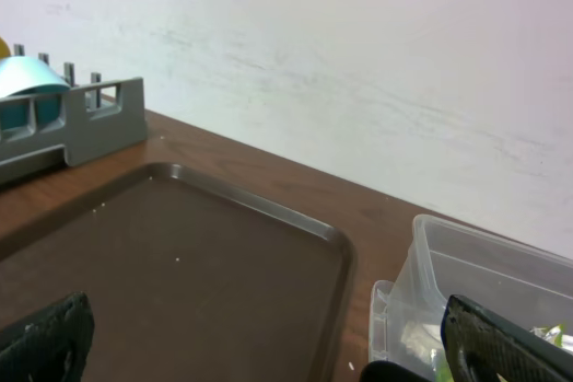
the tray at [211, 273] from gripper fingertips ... 10.2 inches
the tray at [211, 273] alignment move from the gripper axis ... 2.0 inches to the left / 5.6 inches down
